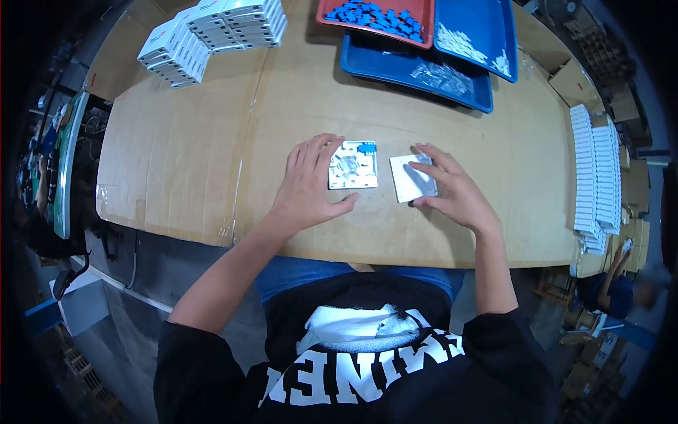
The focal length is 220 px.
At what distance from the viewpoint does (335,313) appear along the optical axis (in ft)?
1.218

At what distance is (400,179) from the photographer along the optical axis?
40.0 centimetres

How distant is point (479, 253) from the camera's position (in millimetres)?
333

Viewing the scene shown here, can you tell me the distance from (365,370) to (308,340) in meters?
0.119

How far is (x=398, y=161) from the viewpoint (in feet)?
1.304

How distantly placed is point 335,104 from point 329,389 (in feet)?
1.565

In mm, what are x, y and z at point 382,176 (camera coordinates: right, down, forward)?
(70, -78, 400)

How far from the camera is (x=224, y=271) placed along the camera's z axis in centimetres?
26.6

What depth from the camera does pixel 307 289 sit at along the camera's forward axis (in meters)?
0.420

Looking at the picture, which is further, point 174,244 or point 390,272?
point 174,244

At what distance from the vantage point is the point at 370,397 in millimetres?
207

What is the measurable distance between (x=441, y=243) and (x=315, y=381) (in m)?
0.348

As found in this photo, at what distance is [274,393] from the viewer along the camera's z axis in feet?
0.597

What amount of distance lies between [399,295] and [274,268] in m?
0.267

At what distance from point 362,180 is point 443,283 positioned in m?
0.315

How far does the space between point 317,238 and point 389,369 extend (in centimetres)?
26.1

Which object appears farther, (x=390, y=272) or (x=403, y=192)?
(x=390, y=272)

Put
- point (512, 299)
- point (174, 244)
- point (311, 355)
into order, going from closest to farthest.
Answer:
point (311, 355), point (512, 299), point (174, 244)

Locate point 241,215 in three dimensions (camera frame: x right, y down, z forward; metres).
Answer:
(-0.200, -0.005, 0.387)

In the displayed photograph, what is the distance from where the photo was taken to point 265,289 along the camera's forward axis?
17.33 inches

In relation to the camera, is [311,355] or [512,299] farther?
[512,299]

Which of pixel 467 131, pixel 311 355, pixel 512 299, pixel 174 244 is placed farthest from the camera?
pixel 174 244

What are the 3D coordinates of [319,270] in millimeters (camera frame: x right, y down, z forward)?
(-54, 111, 452)
